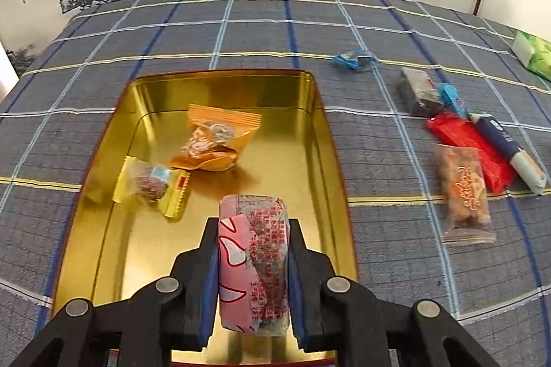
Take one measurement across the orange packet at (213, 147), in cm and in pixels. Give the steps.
Physical span ≈ 5.2 cm
Edges: (210, 170), (219, 108)
Span in pixels = √((219 - 210)² + (170 - 108)²) = 63 px
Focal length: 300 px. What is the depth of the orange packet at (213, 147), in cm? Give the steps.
Depth = focal length · physical span / span in pixels = 300 · 5.2 / 63 = 24.8 cm
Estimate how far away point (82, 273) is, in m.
0.169
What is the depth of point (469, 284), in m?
0.175
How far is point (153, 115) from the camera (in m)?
0.300
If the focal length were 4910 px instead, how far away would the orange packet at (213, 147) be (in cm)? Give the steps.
Depth = focal length · physical span / span in pixels = 4910 · 5.2 / 63 = 405.3 cm
